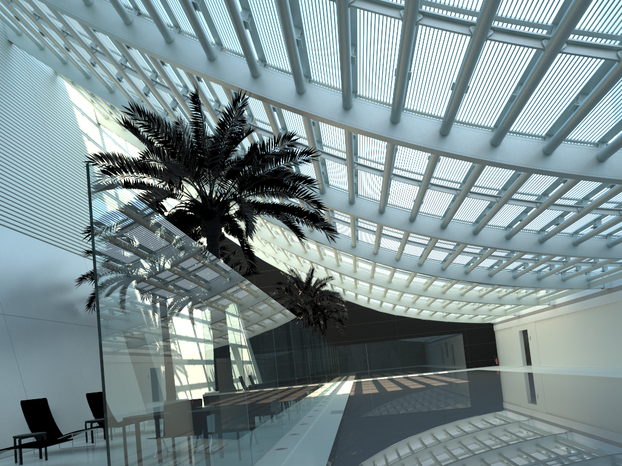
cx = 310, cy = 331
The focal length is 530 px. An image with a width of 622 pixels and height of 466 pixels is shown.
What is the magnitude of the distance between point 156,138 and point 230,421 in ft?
21.7

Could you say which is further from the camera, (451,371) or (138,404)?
(451,371)

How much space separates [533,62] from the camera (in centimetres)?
779

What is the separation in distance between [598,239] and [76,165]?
1797 cm

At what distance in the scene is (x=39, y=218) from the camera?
15.8m

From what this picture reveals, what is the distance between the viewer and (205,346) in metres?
5.47

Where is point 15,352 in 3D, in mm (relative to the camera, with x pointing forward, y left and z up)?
(12504, 6978, -491)

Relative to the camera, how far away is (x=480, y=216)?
15306 millimetres

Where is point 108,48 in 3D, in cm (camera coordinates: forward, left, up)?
(1319, 505, 706)

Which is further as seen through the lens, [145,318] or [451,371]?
[451,371]

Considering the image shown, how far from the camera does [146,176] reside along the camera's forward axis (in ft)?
32.4

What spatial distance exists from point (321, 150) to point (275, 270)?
2848 centimetres

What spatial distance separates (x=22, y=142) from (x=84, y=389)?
788cm

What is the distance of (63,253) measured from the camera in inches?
646

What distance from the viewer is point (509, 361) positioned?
121 feet

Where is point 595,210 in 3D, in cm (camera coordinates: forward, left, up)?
(1267, -681, 290)

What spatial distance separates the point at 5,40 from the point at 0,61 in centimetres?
135

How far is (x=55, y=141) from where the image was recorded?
18596 mm

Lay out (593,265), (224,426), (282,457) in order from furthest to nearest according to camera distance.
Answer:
(593,265) > (282,457) > (224,426)

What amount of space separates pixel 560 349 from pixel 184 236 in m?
26.2

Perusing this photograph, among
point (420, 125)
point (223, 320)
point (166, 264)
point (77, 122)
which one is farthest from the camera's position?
point (77, 122)

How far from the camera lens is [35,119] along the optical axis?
17597 millimetres

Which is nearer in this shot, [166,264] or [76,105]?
[166,264]
